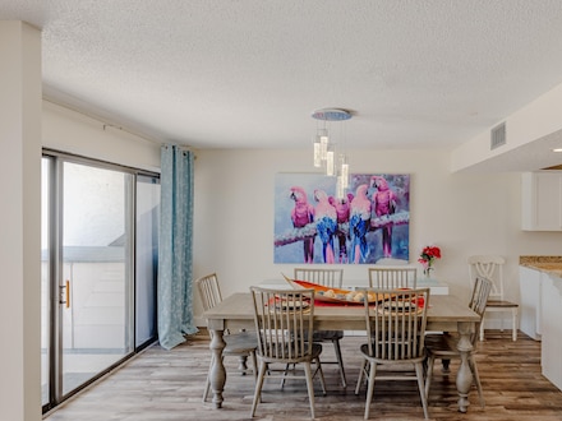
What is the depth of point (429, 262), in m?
5.660
